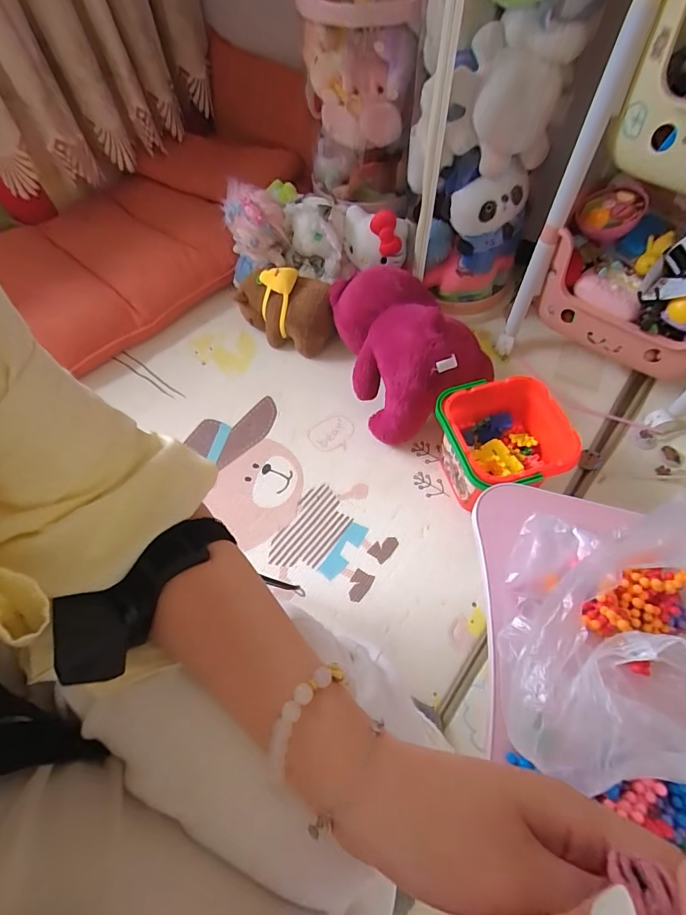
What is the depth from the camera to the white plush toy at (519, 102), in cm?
64.9
